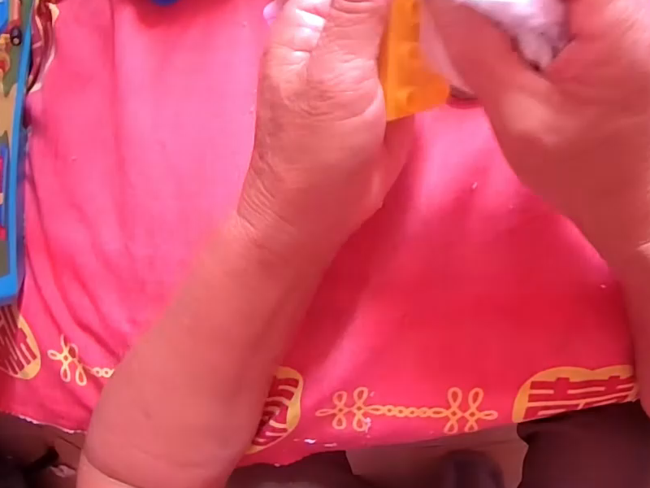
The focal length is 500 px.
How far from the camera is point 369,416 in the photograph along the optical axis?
0.258m

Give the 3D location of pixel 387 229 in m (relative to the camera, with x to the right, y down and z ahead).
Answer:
(0.029, -0.007, 0.230)

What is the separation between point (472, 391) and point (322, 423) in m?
0.082

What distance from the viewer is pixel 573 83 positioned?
123 millimetres

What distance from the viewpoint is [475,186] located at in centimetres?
22.4

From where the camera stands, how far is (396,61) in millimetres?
158

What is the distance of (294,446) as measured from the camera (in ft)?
0.948

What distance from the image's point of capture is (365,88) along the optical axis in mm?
149

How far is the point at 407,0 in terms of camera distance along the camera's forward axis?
14.5 cm

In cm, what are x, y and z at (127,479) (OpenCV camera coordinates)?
(-10.6, 12.4, 22.5)

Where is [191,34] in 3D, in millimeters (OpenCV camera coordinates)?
(-79, -113, 256)

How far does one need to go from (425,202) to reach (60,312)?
227 mm

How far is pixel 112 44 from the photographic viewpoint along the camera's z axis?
26.2 centimetres

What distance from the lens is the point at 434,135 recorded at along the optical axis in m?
0.225
